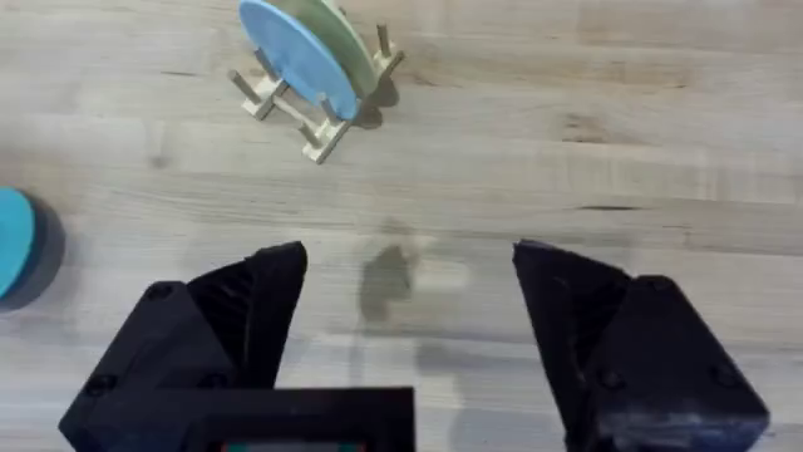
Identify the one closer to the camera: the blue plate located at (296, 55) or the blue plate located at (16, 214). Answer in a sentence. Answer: The blue plate located at (296, 55) is in front.
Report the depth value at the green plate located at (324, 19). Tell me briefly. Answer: About 30.9 cm from the camera.
